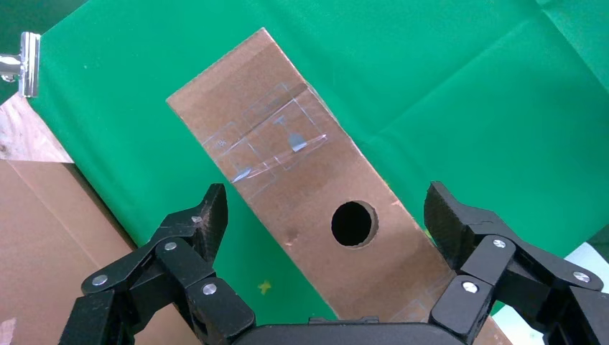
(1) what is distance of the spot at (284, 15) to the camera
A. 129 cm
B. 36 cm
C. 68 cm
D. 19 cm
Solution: B
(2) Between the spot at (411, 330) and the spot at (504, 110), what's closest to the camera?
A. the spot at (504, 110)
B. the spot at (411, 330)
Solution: B
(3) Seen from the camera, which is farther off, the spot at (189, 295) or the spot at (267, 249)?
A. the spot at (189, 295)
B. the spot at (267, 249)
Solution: B
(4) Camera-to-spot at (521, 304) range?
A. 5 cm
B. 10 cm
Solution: B
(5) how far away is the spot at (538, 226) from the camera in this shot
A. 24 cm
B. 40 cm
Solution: B
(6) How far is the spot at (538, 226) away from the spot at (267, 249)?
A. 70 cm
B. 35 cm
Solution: B
